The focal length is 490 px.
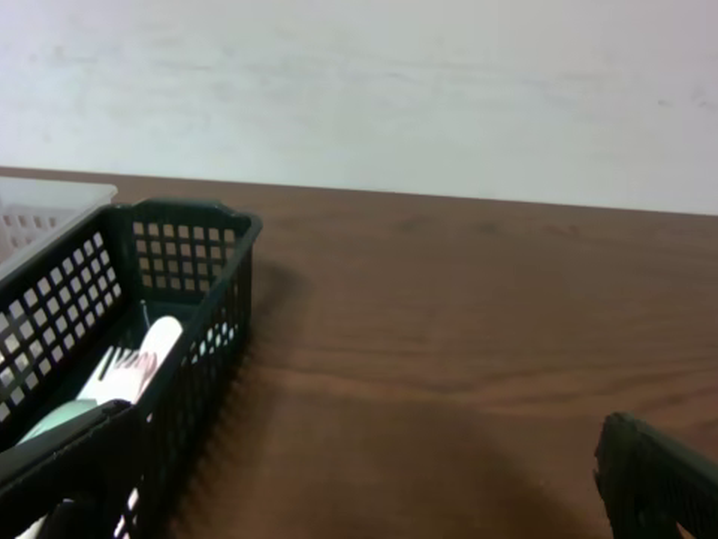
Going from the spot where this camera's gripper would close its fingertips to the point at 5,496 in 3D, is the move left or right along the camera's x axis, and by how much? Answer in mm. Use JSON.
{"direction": "left", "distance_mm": 46}

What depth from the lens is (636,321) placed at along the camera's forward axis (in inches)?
15.92

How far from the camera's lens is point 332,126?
557 mm

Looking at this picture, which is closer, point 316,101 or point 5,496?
point 5,496

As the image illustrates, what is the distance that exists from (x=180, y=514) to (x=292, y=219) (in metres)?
0.35

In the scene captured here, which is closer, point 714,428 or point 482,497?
point 482,497

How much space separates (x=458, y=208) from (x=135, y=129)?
1.319 feet

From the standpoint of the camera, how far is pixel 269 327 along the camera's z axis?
38.7 cm

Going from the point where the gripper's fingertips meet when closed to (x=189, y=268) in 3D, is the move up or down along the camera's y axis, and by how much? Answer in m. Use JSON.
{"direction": "up", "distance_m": 0.035}

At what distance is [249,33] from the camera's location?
1.678 feet

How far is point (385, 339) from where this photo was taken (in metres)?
0.38

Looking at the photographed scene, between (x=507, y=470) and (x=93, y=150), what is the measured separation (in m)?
0.60

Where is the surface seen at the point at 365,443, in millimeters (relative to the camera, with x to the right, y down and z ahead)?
(4, 106, 296)

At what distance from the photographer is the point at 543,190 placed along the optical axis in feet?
1.90

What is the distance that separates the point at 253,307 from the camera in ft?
1.34

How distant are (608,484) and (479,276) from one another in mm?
374

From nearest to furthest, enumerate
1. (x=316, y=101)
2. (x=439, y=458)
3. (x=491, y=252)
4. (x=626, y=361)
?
(x=439, y=458), (x=626, y=361), (x=491, y=252), (x=316, y=101)

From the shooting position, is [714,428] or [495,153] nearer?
[714,428]

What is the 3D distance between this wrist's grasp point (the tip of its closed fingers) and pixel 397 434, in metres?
0.22

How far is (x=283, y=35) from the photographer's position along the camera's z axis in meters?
0.51

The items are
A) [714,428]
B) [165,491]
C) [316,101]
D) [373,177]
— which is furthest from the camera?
[373,177]

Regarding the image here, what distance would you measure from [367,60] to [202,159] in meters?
0.24

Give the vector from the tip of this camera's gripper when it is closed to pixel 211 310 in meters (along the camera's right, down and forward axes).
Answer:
(-0.081, -0.012, 0.168)

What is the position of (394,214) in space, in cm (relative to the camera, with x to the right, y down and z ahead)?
(4.1, -6.3, 56.5)

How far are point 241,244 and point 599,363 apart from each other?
0.900 feet

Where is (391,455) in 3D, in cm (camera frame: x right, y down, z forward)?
(1.9, 11.1, 28.9)

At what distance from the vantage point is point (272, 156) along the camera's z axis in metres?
0.59
